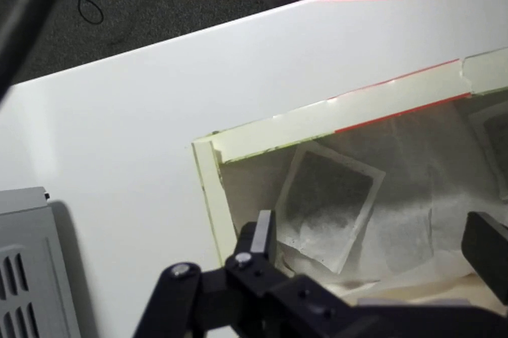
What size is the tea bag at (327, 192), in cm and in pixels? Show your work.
Physical span ≈ 7.4 cm
Edge pixels: (301, 254), (344, 156)
Apparent span = √((344 - 301)² + (254 - 156)²) = 107 px
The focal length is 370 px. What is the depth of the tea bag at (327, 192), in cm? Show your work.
Distance from the camera = focal length × physical span / apparent span = 370 × 7.4 / 107 = 25.6 cm
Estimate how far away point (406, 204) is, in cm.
23.3
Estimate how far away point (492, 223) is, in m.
0.144
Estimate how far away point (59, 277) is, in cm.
38.1
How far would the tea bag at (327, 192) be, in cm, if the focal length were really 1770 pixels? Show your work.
Distance from the camera = focal length × physical span / apparent span = 1770 × 7.4 / 107 = 122.4 cm
